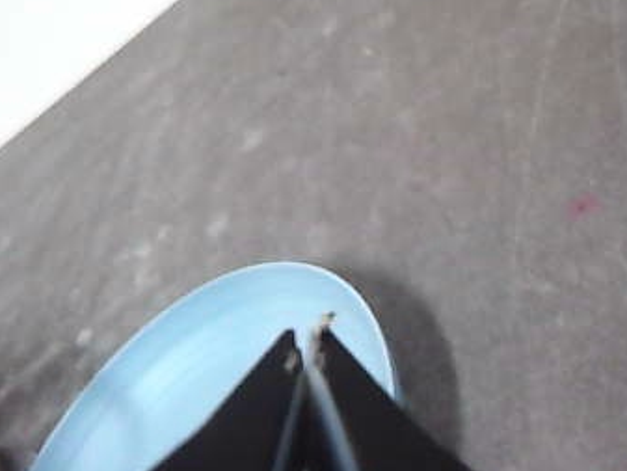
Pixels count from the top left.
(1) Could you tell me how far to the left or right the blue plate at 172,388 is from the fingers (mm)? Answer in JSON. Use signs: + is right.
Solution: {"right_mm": -59}
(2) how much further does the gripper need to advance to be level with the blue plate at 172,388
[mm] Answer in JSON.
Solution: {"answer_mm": 196}
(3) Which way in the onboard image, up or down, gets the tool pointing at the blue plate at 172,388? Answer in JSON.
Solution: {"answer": "down"}
